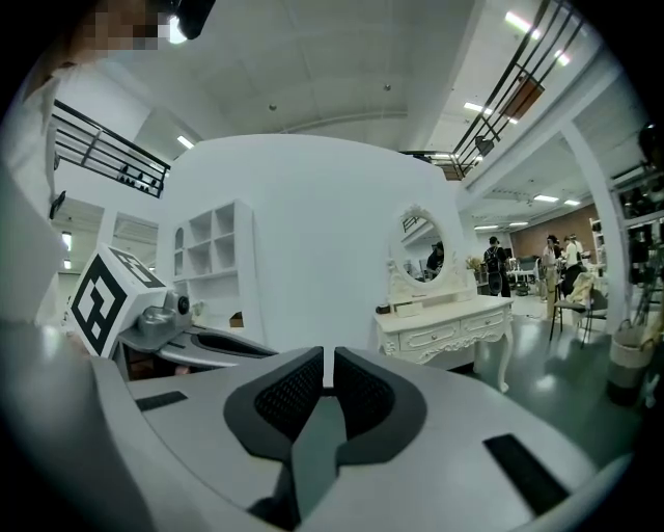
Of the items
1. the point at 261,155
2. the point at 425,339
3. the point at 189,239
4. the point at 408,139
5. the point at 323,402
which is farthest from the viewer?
the point at 408,139

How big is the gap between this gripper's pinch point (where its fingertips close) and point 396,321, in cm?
95.4

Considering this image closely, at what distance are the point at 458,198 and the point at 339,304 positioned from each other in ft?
12.817

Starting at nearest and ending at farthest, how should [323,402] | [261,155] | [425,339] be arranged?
[425,339]
[323,402]
[261,155]

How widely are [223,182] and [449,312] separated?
2.468m

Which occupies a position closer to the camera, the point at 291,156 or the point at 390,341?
the point at 390,341

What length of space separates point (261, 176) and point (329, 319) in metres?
1.578

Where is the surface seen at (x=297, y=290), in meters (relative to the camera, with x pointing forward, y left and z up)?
(1.326, 0.279, -0.177)

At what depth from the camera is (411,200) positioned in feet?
4.110

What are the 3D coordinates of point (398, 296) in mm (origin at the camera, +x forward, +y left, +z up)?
(1186, -554, -214)

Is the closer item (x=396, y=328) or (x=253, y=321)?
(x=396, y=328)

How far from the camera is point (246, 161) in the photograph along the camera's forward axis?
4.816 ft

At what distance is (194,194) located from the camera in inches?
60.05

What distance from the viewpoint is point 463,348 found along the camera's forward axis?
2.405 ft

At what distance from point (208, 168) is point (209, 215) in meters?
0.934

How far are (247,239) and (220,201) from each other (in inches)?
27.86

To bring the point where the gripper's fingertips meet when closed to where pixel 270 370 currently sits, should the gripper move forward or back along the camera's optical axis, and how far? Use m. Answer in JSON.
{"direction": "back", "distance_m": 0.038}

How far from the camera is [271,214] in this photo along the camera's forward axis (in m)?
1.398

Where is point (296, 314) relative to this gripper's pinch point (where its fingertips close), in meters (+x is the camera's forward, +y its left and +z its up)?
(1.205, 0.282, -0.331)

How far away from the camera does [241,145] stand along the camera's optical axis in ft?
4.919

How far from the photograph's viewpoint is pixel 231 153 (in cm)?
150.4

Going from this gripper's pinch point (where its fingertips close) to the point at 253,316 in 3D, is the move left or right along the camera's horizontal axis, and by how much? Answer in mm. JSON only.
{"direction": "left", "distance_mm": 654}

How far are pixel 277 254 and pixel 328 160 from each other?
3.424 ft

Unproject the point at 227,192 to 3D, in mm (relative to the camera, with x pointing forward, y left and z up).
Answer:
(1461, 1132, 858)

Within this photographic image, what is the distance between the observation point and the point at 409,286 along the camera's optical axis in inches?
46.52

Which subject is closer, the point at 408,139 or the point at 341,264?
the point at 341,264

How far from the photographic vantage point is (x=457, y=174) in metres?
2.721
